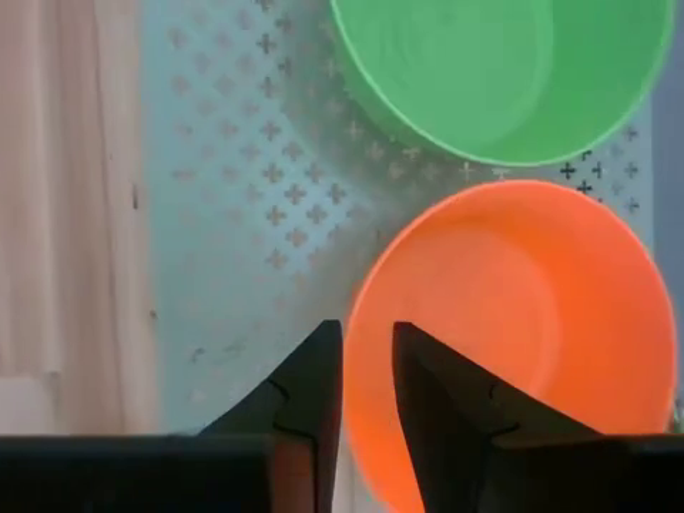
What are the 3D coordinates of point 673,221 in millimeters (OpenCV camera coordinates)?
(275, -29, 394)

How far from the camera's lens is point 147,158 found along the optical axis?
28.8 cm

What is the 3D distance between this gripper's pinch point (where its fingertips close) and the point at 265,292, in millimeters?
206

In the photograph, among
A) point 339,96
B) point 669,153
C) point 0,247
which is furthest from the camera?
point 669,153

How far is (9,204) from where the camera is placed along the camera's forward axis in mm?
267

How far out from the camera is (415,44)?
0.314 m

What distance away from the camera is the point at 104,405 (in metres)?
0.281

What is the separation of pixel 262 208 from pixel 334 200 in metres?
0.049

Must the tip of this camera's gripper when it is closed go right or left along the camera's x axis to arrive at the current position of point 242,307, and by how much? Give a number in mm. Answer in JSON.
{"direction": "left", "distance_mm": 71}

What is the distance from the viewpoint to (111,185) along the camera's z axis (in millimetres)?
282

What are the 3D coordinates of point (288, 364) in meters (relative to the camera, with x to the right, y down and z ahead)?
(-0.009, 0.019, 0.081)

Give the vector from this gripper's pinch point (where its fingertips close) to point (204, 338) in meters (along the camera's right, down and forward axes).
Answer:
(-0.095, 0.034, 0.188)

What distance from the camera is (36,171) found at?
271 millimetres

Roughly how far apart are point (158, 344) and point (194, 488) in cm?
27.9

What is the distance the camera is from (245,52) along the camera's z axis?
0.303 meters

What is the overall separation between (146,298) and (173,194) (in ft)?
0.226

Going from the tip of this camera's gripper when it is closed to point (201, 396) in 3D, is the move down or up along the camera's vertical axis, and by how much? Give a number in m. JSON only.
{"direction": "down", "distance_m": 0.072}

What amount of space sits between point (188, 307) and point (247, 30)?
18.7 cm

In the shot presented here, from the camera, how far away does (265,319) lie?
0.308 metres

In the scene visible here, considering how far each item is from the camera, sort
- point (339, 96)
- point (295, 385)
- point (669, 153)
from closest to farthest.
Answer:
point (295, 385) < point (339, 96) < point (669, 153)

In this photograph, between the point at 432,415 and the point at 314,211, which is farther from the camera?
the point at 314,211

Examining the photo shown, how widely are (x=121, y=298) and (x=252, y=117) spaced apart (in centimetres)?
14.5

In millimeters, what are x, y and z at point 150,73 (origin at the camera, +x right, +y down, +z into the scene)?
(-122, -117, 288)

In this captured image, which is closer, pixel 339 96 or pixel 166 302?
pixel 166 302

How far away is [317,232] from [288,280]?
0.038 metres

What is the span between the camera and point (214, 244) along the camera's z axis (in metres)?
0.299

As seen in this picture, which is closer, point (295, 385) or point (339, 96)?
point (295, 385)
